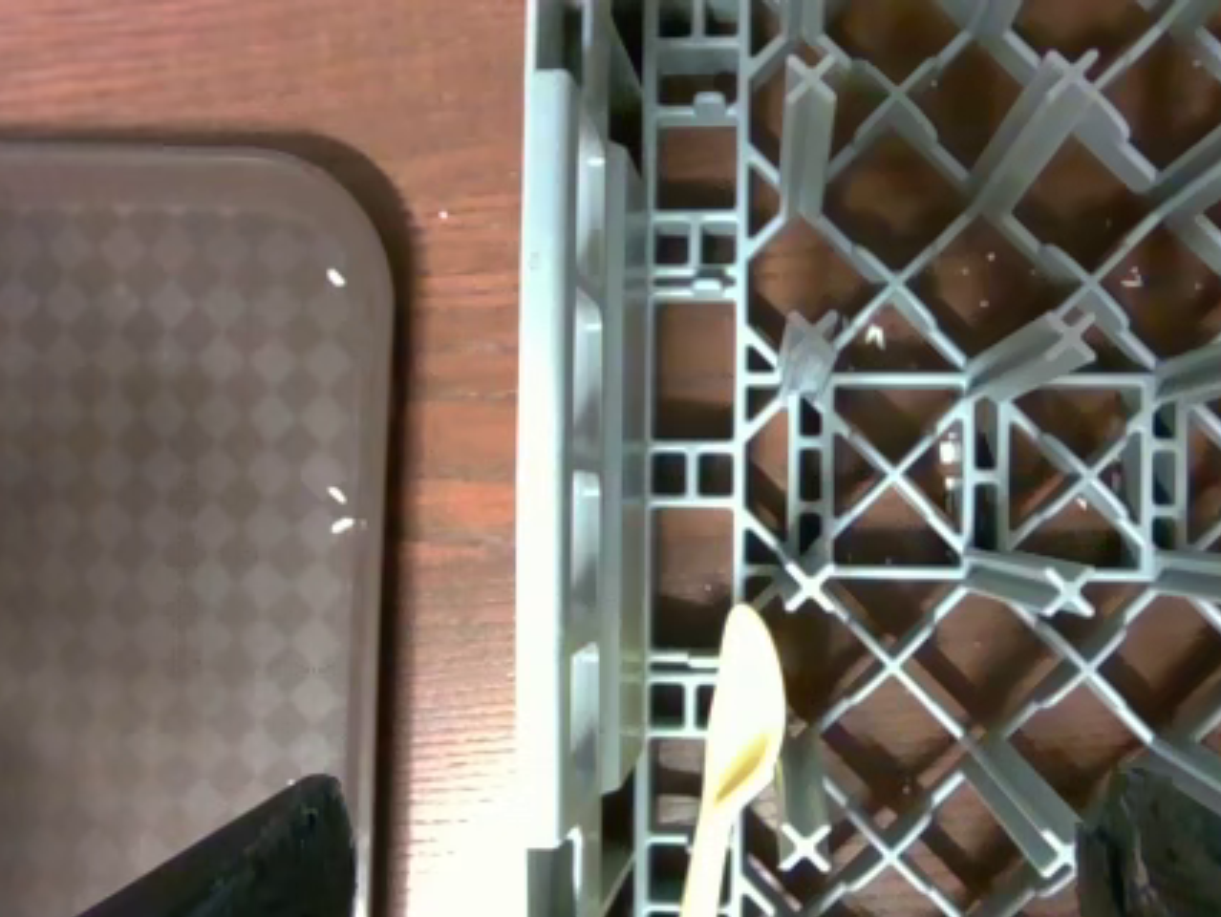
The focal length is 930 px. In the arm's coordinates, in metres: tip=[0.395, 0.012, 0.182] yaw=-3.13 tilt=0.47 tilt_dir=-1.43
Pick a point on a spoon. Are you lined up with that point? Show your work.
Spoon: pixel (749, 683)
Where the gripper would land: (745, 665)
Error right in the picture ≈ 0.001 m
Error up in the picture ≈ -0.005 m
Picture right, in the arm's axes = (cos(yaw), sin(yaw)) = (cos(-3.13), sin(-3.13)) = (-1.000, -0.012)
Picture up, in the arm's axes = (-sin(yaw), cos(yaw)) = (0.012, -1.000)
Move = error right × picture right + error up × picture up = 0.001 × (-1.000, -0.012) + (-0.005) × (0.012, -1.000) = (-0.001, 0.005) m
New position = tip + move = (0.395, 0.012) + (-0.001, 0.005) = (0.394, 0.017) m
Distance to move = √((-0.001)² + 0.005²) = 0.005 m
Lined up (within 0.02 m)? 0.005 < 0.02, so yes
